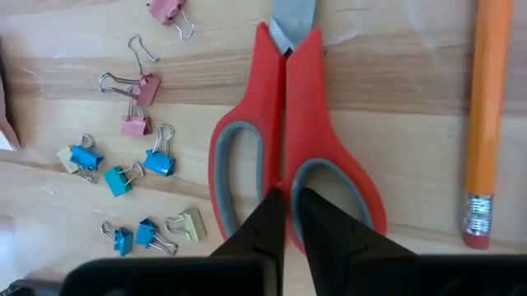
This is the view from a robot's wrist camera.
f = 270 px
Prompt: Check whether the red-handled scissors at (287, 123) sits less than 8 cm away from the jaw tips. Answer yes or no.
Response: yes

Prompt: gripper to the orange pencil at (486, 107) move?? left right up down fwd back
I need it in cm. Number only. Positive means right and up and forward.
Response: (4.9, 4.2, -2.6)

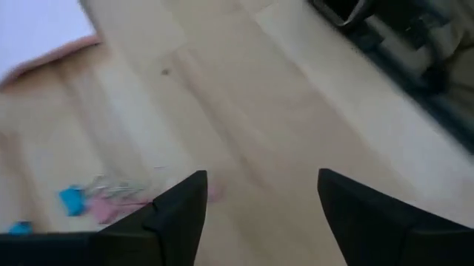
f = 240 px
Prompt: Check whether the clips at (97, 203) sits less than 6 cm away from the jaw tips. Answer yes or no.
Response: no

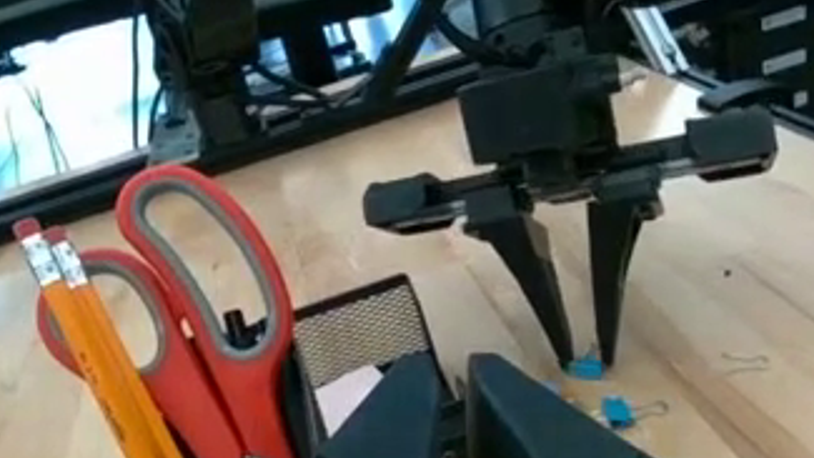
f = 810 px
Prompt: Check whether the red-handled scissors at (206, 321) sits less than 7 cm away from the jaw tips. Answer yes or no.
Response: no

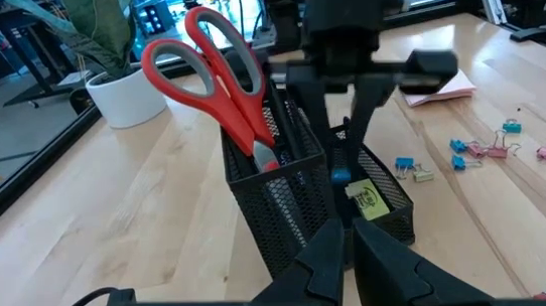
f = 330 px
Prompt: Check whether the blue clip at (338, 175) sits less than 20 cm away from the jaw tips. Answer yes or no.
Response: yes

